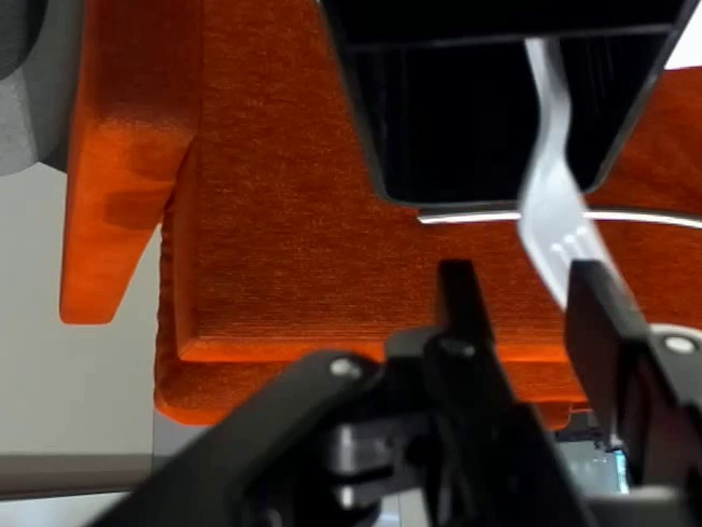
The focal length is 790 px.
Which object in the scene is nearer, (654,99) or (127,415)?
(654,99)

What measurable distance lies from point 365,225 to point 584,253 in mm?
420

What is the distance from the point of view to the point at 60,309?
1.183 metres

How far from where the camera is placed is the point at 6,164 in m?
0.951

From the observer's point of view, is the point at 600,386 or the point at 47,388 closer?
the point at 600,386

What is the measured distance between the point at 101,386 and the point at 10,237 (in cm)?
49.4

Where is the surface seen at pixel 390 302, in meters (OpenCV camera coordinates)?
(0.029, 0.029, 0.589)

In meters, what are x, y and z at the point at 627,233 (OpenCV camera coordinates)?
(0.241, -0.027, 0.681)

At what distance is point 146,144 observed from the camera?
580 mm

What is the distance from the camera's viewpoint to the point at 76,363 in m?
2.098

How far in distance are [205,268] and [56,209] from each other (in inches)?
67.30

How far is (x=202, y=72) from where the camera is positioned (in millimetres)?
586

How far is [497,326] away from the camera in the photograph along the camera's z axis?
62.2 centimetres

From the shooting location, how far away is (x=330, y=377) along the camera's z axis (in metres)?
0.118

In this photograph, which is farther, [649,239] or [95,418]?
[95,418]

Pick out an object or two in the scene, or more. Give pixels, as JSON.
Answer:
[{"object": "silvery fork", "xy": [550, 204]}]

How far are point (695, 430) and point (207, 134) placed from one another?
0.511 metres

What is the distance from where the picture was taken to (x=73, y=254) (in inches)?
34.79
